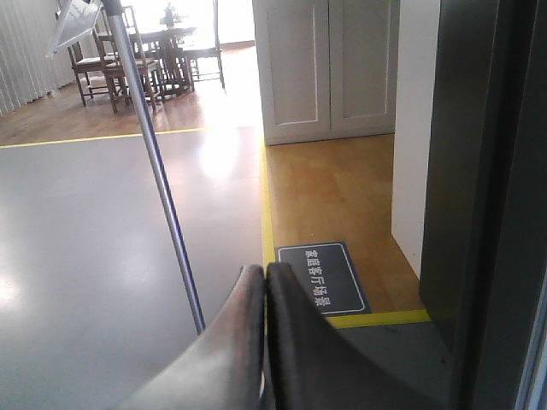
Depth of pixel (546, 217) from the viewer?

Approximately 0.3 meters.

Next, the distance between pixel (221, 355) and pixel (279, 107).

Approximately 2.9 meters.

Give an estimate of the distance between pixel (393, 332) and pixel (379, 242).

Approximately 0.5 meters.

